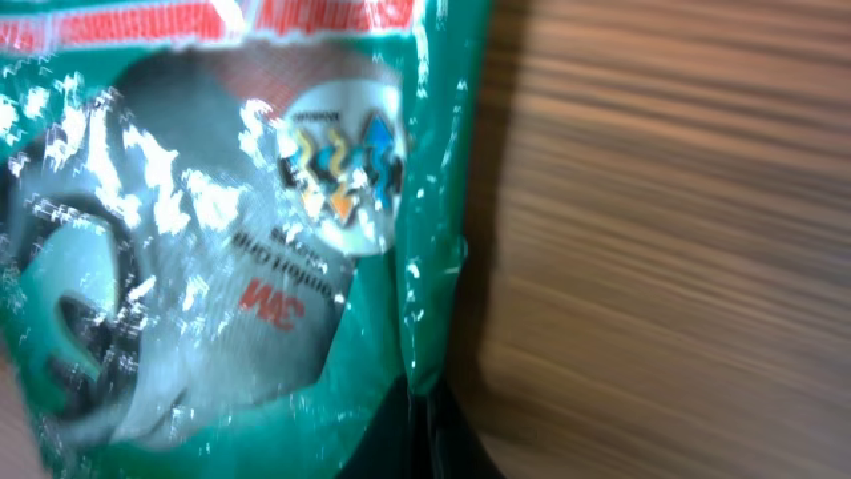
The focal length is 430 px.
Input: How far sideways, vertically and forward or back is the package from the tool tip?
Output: left by 4.3 centimetres, then up by 5.2 centimetres, then forward by 2.8 centimetres
